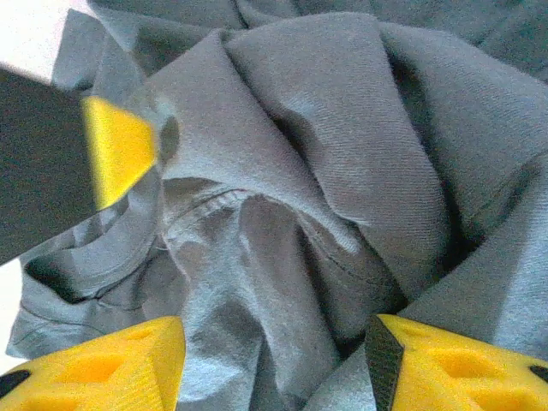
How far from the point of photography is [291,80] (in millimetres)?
98

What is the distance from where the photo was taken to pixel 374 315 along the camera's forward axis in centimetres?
8.8

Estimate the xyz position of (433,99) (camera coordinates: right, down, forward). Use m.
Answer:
(0.043, -0.028, 0.088)

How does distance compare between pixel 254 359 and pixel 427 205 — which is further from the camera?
pixel 254 359

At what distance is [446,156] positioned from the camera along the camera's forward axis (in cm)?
8.6

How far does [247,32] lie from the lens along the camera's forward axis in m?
0.11

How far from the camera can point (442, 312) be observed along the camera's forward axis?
80mm

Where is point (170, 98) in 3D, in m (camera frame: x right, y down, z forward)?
(-0.034, -0.038, 0.116)

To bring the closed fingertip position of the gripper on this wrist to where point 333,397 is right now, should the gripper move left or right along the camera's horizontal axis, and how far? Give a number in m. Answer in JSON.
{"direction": "right", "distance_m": 0.019}

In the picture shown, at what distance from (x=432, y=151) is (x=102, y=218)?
208mm

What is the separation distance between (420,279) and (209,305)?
0.10 metres

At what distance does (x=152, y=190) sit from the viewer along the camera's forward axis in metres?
0.20

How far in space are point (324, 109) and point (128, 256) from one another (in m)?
0.17

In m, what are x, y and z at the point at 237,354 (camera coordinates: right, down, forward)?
(-0.016, 0.071, 0.162)

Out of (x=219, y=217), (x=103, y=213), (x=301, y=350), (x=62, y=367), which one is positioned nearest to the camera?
(x=62, y=367)

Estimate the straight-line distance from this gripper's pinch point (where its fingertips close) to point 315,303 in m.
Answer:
0.03

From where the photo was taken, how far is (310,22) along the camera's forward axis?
100 mm

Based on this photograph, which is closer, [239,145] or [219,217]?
[239,145]

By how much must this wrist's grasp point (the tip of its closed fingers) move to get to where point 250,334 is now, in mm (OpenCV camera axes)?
(-11, 27, 70)

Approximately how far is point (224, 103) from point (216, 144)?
0.043 feet

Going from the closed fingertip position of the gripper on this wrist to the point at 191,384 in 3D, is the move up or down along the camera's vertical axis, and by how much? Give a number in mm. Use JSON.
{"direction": "down", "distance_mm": 52}

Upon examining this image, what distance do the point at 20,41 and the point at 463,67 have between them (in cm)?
34.1

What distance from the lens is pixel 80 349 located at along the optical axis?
0.237 ft

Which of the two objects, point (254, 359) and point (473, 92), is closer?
point (473, 92)

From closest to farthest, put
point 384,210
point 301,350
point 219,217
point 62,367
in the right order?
point 62,367 < point 384,210 < point 301,350 < point 219,217

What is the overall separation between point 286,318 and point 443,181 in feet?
0.24

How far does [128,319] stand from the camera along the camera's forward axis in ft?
0.76
